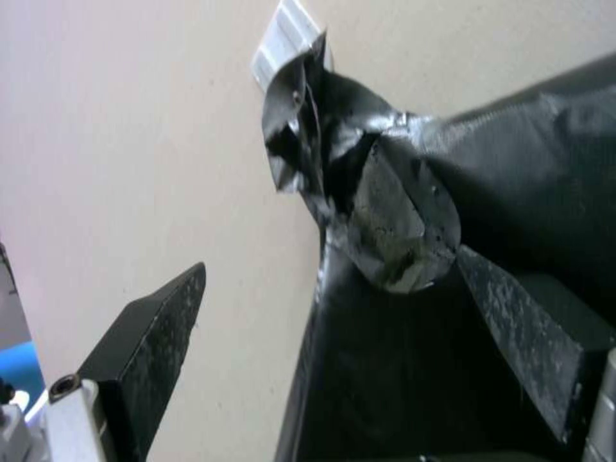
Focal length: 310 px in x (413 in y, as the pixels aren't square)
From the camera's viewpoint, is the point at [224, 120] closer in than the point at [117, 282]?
yes
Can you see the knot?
yes
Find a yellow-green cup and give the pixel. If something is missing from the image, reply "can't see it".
can't see it
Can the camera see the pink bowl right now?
no
